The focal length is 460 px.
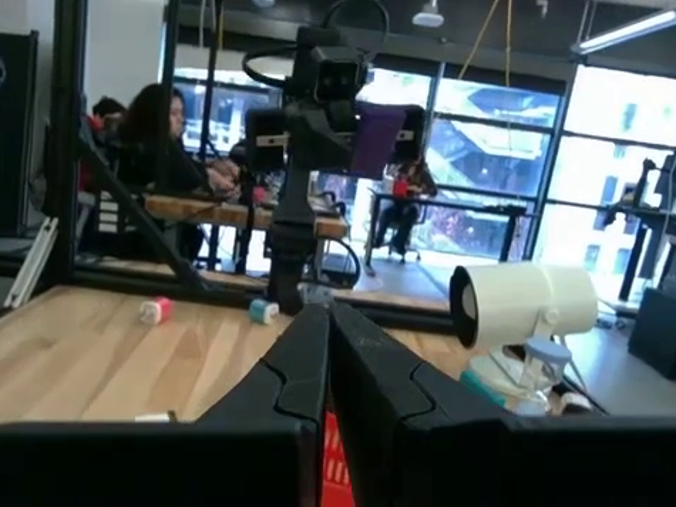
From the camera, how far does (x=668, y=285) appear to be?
3.20m

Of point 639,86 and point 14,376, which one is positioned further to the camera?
point 639,86

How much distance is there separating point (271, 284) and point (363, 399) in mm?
673

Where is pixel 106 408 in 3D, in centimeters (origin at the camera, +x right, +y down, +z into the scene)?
(-21.9, 14.6, 41.8)

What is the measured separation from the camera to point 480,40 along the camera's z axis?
4.00m

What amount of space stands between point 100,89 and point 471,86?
305.5cm

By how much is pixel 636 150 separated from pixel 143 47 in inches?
162.93

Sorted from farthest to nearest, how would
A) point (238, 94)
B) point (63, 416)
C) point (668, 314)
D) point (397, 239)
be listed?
point (397, 239), point (238, 94), point (668, 314), point (63, 416)

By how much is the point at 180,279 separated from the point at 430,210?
368.8 cm

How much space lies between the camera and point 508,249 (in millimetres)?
4340

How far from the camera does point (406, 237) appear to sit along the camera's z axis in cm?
401.8

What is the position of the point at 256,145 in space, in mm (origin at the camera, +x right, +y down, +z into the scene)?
(-81, -107, 454)

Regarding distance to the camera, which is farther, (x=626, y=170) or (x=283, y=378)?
(x=626, y=170)

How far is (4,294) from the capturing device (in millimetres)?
627

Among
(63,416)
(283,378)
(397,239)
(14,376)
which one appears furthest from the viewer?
(397,239)

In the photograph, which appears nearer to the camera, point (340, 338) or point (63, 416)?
point (340, 338)

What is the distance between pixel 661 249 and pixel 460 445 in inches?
166.96

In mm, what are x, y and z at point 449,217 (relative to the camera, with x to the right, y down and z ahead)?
(979, -326, 4258)

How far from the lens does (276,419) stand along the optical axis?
0.06m

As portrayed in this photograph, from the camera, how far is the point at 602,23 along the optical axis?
4071mm

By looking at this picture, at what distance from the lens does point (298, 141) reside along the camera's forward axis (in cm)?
44.6

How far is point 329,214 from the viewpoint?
1.73 m

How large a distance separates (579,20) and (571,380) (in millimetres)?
4397
